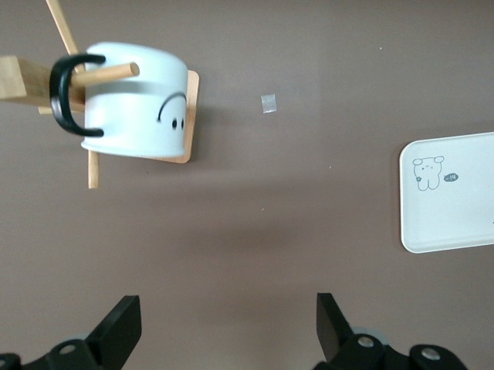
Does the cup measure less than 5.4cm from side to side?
No

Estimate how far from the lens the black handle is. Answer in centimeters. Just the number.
20.8

